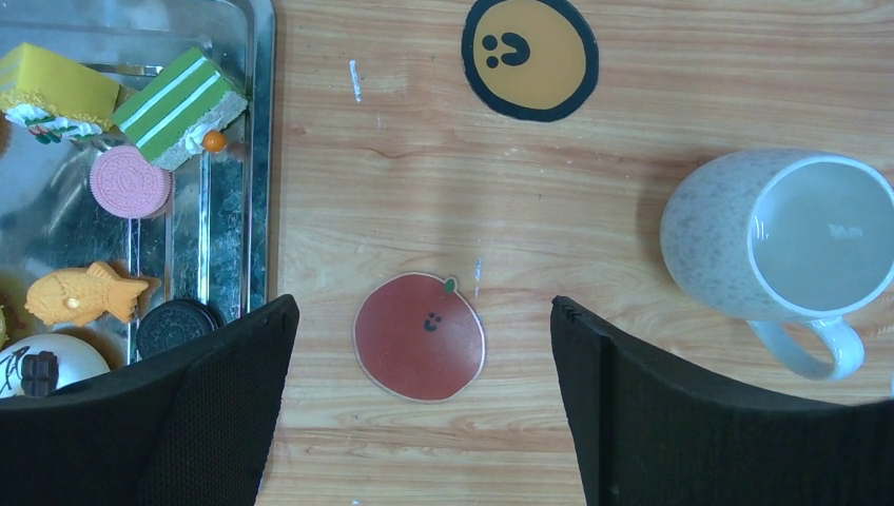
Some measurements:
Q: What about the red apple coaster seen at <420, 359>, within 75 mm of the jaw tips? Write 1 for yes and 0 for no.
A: 0
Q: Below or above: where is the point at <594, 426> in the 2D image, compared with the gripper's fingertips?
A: below
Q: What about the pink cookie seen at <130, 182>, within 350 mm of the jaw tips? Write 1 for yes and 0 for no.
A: 1
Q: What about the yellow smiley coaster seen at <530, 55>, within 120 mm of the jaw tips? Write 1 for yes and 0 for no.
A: 0
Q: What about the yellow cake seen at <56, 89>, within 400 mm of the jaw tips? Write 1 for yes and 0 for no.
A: 1
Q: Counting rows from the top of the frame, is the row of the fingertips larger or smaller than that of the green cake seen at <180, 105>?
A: larger
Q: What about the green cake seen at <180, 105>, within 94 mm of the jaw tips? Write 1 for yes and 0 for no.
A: 0
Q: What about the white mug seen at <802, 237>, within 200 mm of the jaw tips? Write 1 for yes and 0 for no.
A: 0
